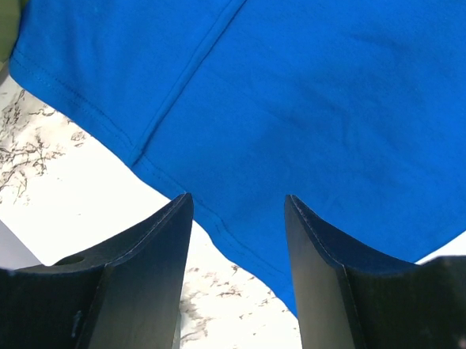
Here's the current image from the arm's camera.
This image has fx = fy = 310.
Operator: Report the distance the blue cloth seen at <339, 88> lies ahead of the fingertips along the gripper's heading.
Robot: 8.3 cm
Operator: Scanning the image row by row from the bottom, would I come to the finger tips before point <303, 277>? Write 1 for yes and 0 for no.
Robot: 0
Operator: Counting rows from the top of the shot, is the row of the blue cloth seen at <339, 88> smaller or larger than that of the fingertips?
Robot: smaller
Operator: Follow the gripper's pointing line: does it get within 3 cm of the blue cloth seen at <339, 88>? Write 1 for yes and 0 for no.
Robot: 0
